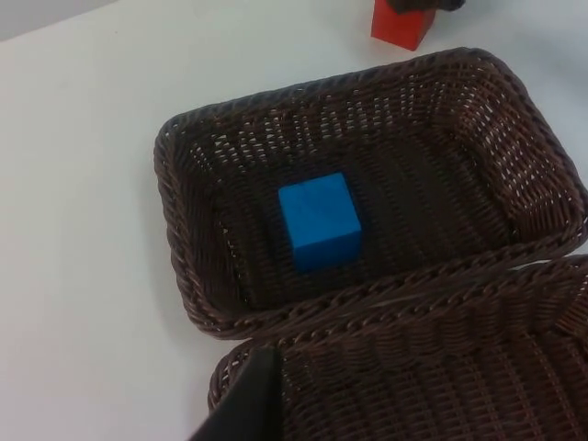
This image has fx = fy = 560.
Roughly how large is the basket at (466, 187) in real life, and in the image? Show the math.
Physical span ≈ 29.3 cm
Edges: (169, 239), (558, 142)
Apparent span = √((558 - 169)² + (239 - 142)²) = 401 px
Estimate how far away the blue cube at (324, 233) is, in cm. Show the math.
Physical span ≈ 6.8 cm
Edges: (312, 179), (332, 265)
Apparent span = √((332 - 312)² + (265 - 179)²) = 88 px
Distance = focal length · physical span / apparent span = 560 · 6.8 / 88 = 43.3 cm
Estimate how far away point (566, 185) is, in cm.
40.7
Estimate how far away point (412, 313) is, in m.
0.370
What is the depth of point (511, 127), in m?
0.449
